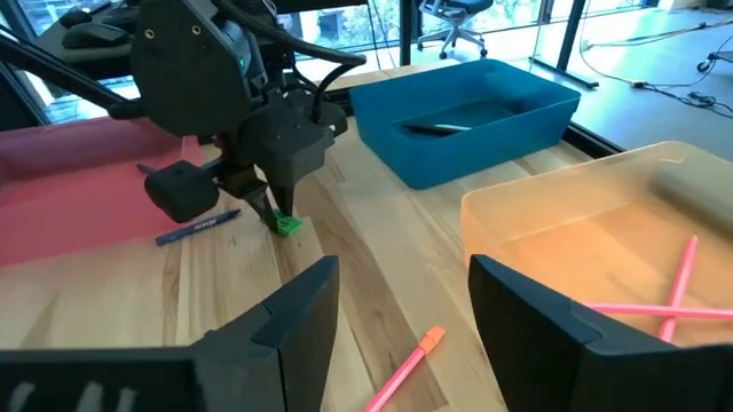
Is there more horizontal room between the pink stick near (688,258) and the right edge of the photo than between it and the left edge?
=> no
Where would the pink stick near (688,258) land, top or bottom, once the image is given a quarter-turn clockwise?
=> bottom
